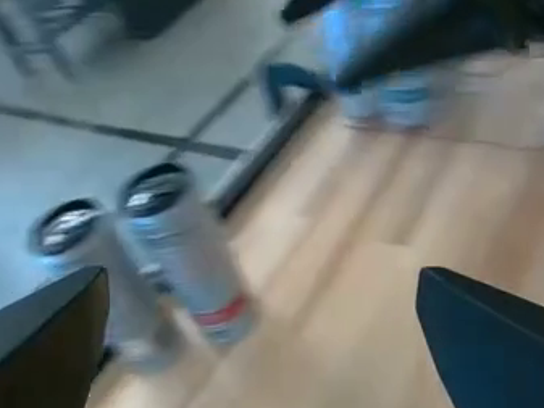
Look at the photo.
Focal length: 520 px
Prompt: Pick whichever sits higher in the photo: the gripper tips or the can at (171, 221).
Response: The can at (171, 221)

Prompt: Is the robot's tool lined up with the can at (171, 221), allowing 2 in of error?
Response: No

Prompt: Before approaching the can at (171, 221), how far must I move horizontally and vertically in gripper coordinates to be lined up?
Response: Left 4.5 cm, then down 7.7 cm

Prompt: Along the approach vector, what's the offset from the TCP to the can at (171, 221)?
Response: About 22.7 cm

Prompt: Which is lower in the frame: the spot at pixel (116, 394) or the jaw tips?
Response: The spot at pixel (116, 394)

